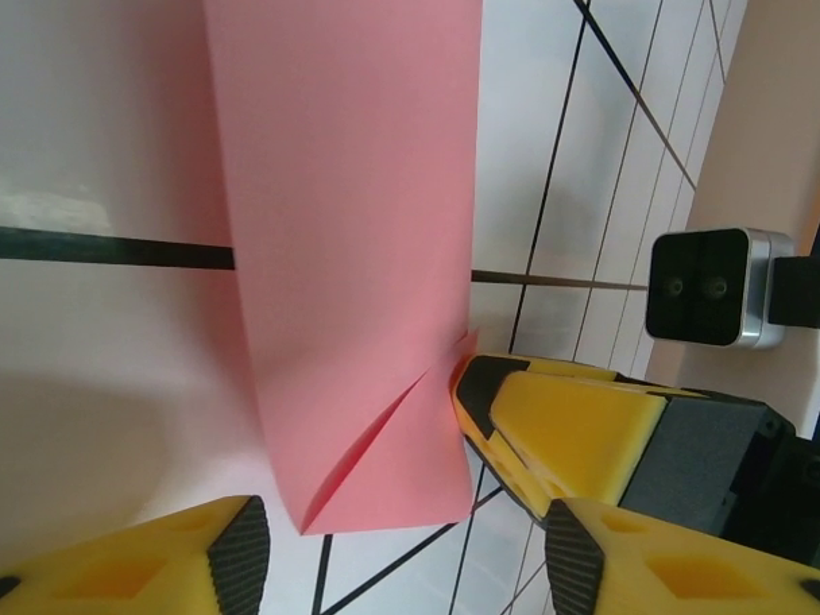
Before grasping the pink paper sheet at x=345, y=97, what lateral and vertical alignment move is needed? Answer in inches.
Answer: left 0.5; up 2.6
What's the approach distance from the fingertips to the pink paper sheet? Answer in inches.
Answer: 1.8
